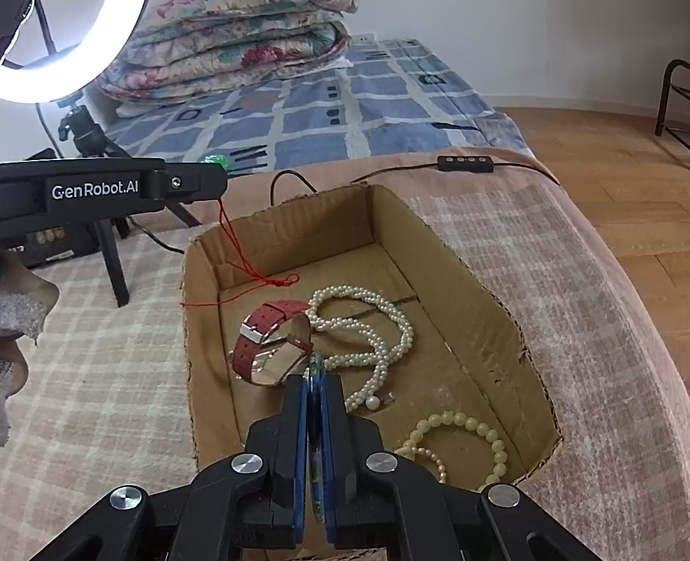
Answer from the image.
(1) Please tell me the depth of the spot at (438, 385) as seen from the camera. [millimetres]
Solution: 243
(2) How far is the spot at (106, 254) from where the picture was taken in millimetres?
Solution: 342
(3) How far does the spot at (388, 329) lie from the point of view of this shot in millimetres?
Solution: 283
